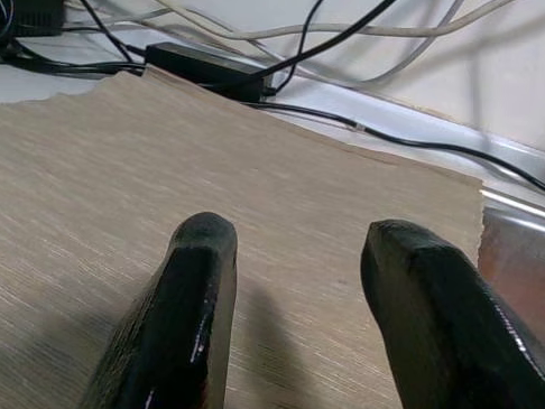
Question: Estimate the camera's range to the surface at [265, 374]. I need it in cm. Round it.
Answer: 16

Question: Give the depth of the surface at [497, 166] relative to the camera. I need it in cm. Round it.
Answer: 46

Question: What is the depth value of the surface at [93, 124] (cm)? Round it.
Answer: 32

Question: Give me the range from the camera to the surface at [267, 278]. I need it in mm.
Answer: 208

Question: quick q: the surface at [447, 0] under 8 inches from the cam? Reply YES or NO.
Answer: NO

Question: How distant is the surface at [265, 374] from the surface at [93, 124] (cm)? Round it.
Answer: 24

